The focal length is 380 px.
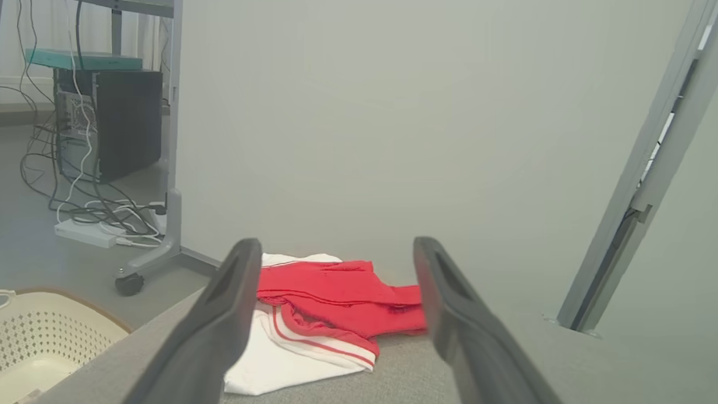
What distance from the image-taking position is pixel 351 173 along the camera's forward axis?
827 millimetres

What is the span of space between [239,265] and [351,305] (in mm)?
301

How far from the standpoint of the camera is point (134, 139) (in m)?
1.749

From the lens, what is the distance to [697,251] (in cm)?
65.0

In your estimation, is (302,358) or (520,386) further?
(302,358)

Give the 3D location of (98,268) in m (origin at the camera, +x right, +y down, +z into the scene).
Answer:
(-0.724, 0.185, 1.014)

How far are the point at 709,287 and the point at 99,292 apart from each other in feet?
4.215

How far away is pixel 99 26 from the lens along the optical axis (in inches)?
81.19

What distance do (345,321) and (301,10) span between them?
666 millimetres

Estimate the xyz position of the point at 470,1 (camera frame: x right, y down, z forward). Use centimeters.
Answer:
(18.9, -34.5, 67.9)

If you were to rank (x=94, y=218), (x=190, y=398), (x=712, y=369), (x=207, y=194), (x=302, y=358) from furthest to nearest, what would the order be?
(x=94, y=218), (x=207, y=194), (x=712, y=369), (x=302, y=358), (x=190, y=398)

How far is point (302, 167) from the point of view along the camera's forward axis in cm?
86.5

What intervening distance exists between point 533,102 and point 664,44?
200mm

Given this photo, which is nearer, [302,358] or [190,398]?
[190,398]

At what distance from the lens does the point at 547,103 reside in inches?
26.54

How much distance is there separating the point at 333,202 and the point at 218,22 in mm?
474

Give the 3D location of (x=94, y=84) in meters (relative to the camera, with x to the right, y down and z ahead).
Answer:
(-0.997, -0.444, 1.404)

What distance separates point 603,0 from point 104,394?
81.2cm

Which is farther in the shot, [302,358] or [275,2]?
[275,2]

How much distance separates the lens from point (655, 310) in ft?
2.276

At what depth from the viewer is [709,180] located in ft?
2.050

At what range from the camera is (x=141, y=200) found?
1536mm

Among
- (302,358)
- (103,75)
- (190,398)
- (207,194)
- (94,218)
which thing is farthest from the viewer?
(103,75)
